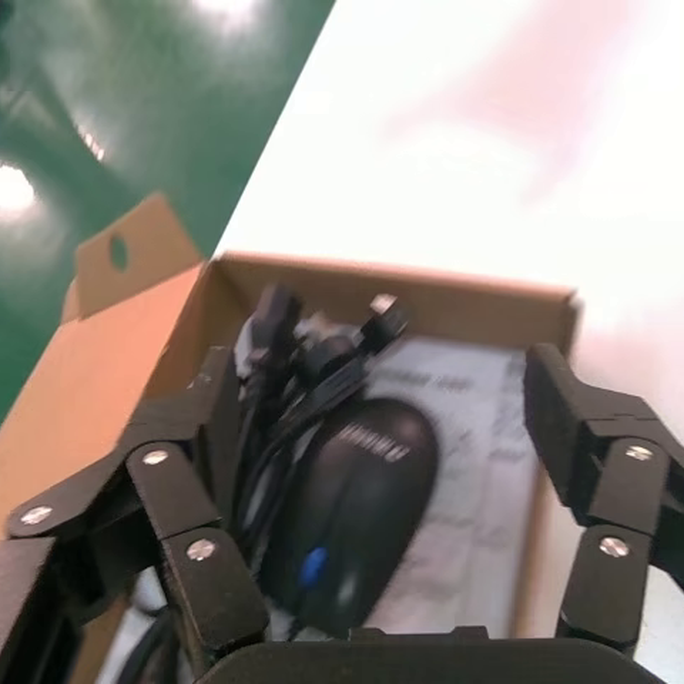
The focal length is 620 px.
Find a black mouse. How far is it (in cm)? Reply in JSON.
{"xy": [364, 478], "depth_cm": 25.4}
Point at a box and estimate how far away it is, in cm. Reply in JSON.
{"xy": [157, 302], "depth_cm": 32.3}
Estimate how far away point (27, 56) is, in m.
1.83
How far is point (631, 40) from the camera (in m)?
0.39
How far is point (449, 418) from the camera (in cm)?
27.9
